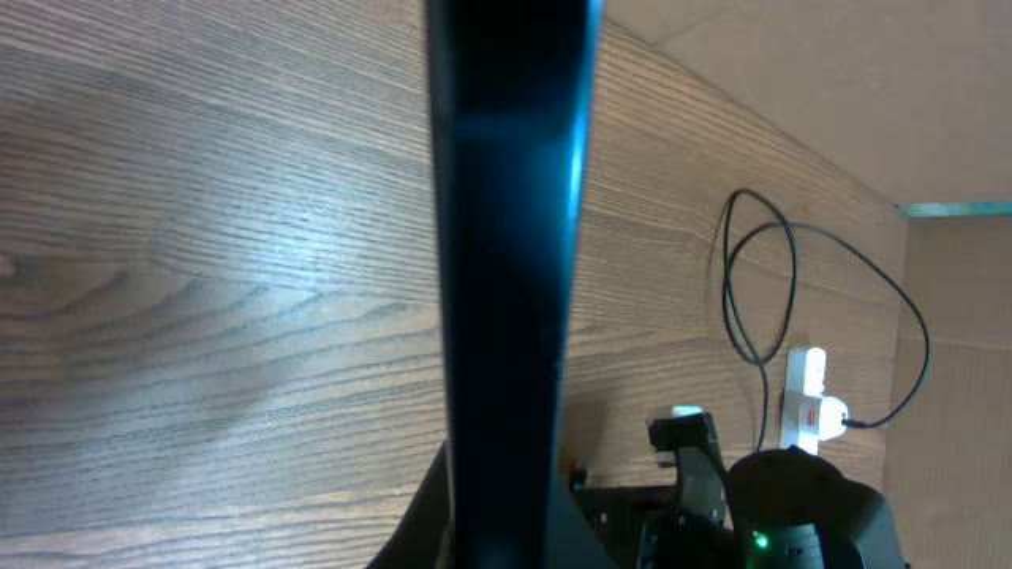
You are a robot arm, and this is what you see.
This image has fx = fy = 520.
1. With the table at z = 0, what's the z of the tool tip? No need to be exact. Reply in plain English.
The drop is 23 centimeters.
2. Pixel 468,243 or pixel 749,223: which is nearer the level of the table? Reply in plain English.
Pixel 749,223 is lower.
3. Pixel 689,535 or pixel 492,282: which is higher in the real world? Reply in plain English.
It's pixel 492,282.
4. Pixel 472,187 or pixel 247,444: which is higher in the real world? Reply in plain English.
Pixel 472,187 is higher.
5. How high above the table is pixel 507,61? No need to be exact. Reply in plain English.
Its height is 27 centimeters.
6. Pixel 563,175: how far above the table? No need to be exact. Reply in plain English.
It's 27 centimeters up.
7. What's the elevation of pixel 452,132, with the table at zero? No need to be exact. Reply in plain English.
Its height is 27 centimeters.
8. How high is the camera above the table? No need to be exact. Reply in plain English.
It's 30 centimeters up.
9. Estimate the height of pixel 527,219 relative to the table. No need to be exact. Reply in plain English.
Its height is 27 centimeters.
